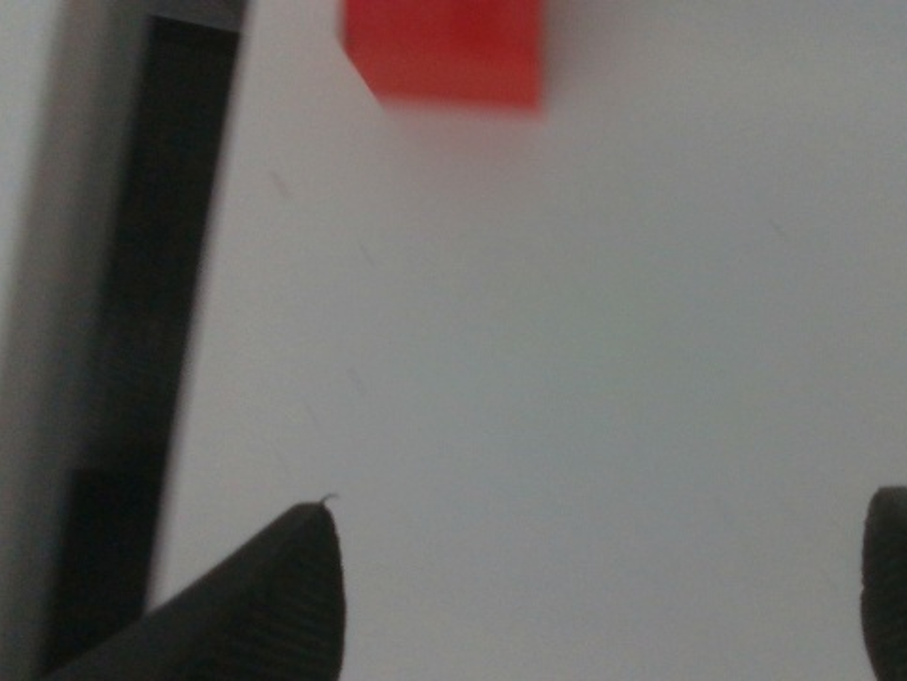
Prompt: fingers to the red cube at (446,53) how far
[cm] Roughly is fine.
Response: 16 centimetres

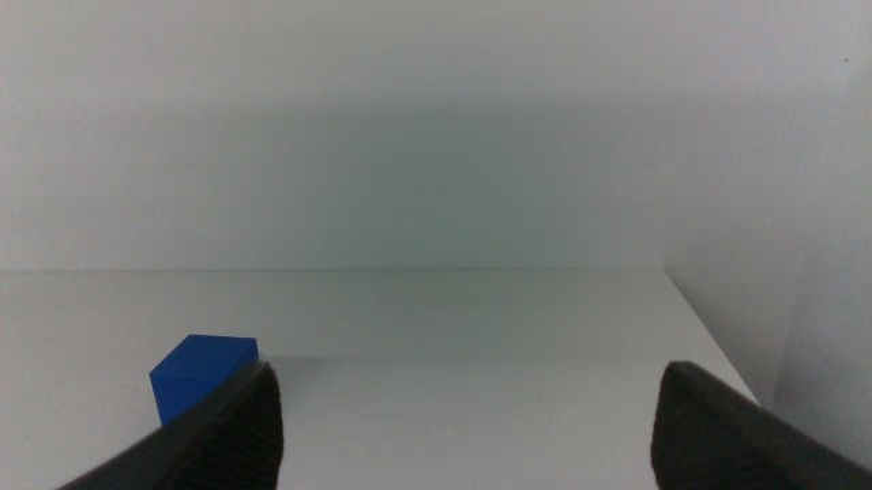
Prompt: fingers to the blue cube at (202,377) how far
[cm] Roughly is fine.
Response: 31 centimetres

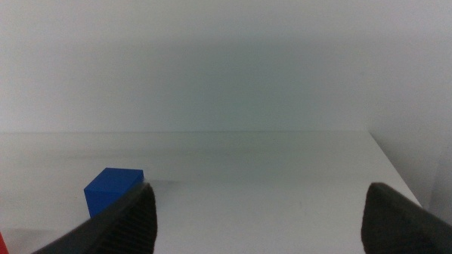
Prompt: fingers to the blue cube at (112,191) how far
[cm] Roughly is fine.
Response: 31 centimetres

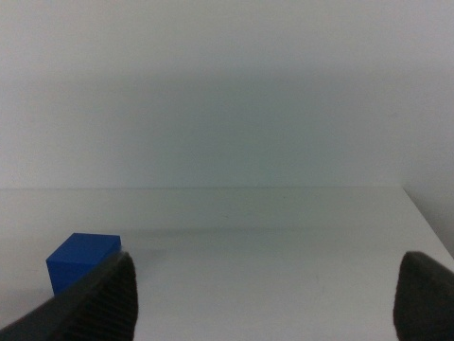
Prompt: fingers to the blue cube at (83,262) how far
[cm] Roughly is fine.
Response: 31 centimetres

